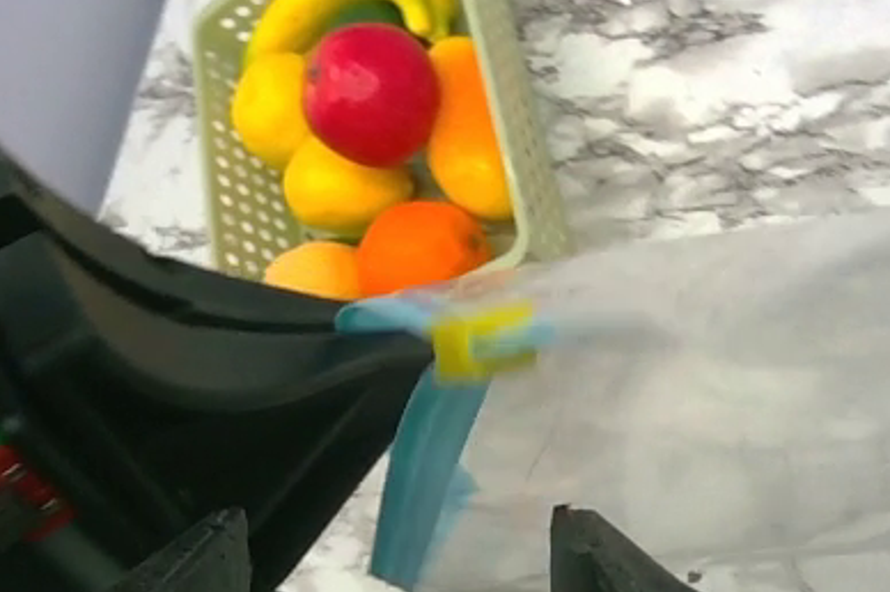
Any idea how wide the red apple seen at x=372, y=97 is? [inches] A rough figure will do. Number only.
3

